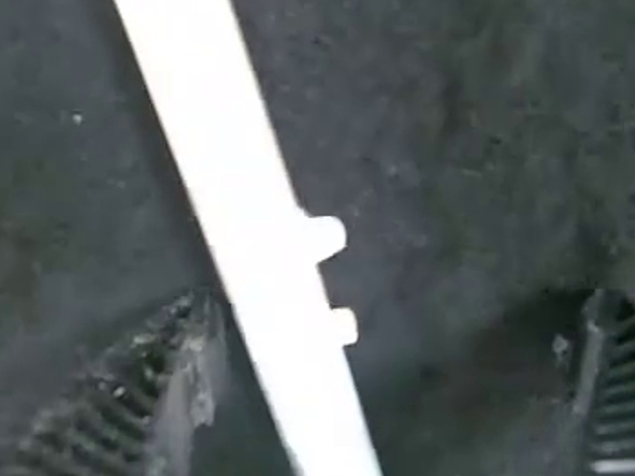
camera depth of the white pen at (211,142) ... 105mm
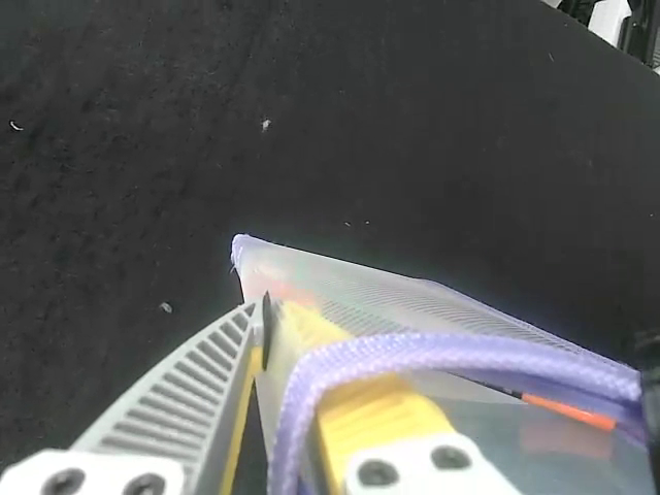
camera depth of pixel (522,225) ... 298mm
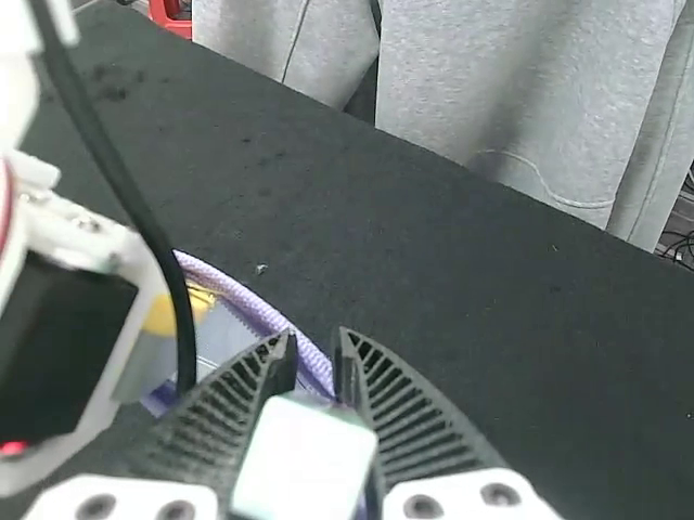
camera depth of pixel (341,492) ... 79mm
